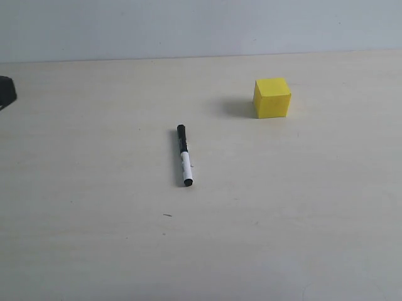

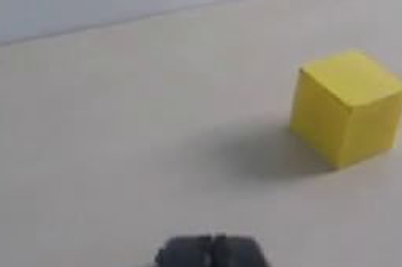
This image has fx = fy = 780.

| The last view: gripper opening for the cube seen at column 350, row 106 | 9.7 cm |
